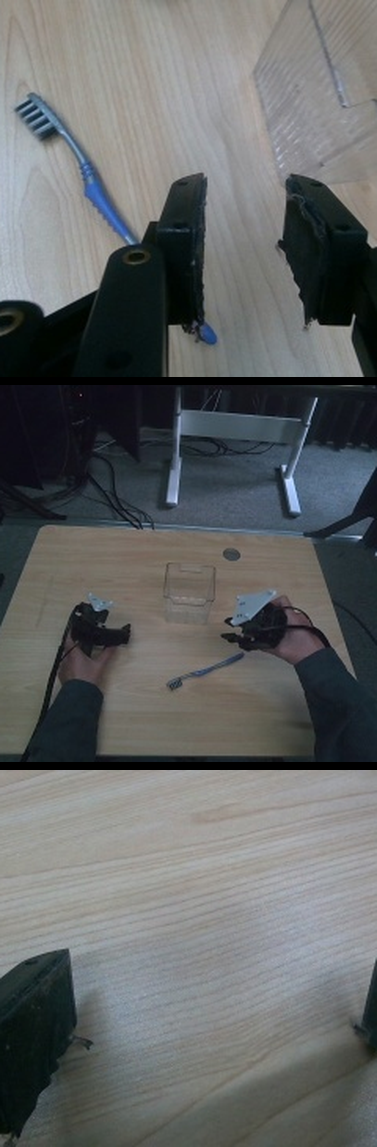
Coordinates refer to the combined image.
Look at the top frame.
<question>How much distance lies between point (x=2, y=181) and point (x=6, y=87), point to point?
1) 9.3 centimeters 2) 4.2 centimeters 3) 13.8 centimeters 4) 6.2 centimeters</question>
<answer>4</answer>
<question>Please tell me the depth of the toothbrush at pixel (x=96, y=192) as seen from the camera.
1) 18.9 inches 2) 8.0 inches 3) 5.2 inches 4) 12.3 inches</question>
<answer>2</answer>
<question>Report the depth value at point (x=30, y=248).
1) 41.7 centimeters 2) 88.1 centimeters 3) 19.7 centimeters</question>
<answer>3</answer>
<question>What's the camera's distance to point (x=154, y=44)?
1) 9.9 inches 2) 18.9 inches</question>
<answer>1</answer>
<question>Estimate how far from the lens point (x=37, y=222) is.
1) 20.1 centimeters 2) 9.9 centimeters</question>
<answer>1</answer>
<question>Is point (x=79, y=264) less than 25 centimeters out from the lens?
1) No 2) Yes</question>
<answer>2</answer>
